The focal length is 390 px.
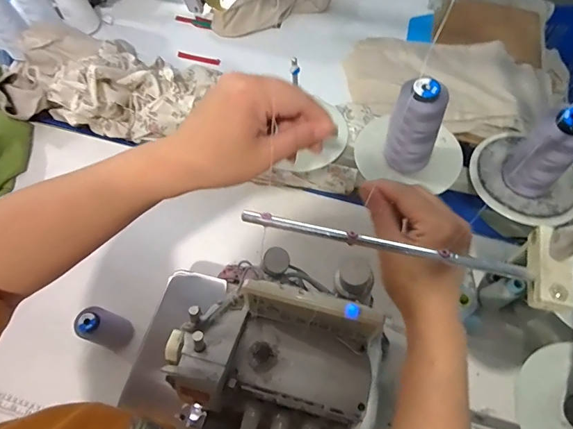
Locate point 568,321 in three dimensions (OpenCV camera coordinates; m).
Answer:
(0.291, 0.111, 0.389)

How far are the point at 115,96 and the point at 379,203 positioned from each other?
0.71 metres

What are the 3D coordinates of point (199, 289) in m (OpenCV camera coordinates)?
(-0.128, 0.112, 0.594)

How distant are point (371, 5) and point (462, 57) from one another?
0.34 m

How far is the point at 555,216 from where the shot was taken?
40.3 cm

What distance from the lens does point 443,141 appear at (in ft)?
1.52

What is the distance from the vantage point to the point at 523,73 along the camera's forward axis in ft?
3.10

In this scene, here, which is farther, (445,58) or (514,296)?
(445,58)

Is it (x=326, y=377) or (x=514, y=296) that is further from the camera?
(x=514, y=296)

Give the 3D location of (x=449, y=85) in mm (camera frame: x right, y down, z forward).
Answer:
(370, -294, 870)

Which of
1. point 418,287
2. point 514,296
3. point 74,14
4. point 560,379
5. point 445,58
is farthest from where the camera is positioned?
point 74,14

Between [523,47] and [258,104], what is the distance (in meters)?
1.08

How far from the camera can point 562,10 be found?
1.72 meters

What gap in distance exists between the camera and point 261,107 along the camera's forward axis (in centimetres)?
27.5

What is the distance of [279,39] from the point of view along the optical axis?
1087 mm

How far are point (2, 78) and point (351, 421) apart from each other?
921mm

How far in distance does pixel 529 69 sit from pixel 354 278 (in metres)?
0.84

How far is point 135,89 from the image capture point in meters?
0.89

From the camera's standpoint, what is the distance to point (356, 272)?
495mm

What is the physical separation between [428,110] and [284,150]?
0.17m

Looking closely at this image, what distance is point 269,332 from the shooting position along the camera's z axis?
0.47 m

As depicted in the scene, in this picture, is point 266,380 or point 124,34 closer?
point 266,380

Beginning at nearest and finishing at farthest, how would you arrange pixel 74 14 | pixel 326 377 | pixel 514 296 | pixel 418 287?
pixel 418 287 → pixel 326 377 → pixel 514 296 → pixel 74 14
